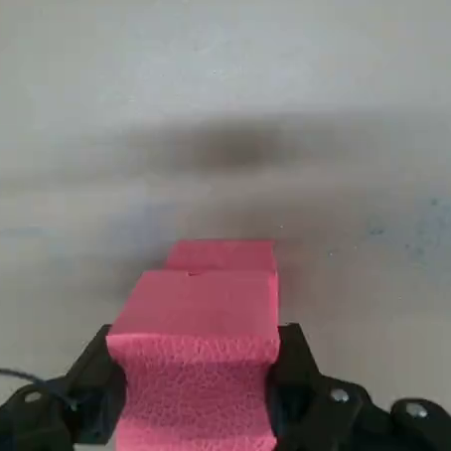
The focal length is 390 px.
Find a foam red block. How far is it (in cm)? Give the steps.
Position in the image: (194, 339)
Endpoints: (116, 360), (274, 360)
Span in pixels = 274 - 116 = 158 px
True span ≈ 4.9 cm
Distance = focal length · true span / span in pixels = 390 · 4.9 / 158 = 12.1 cm
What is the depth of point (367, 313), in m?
0.266
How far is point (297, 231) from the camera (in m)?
0.251
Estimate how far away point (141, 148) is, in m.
0.239
